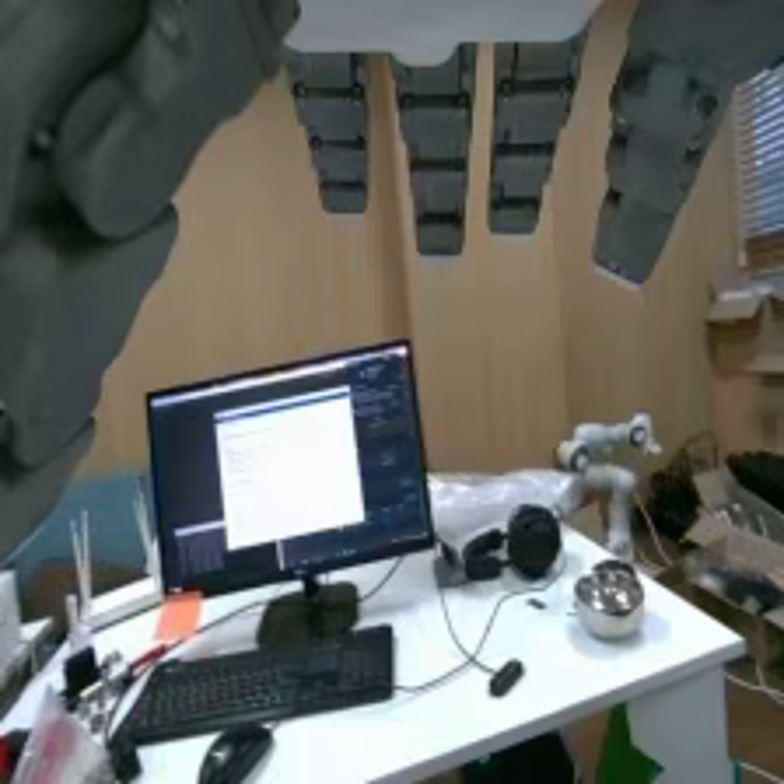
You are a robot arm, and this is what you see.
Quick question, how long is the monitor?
21.1 inches
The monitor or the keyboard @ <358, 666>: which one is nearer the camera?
the keyboard
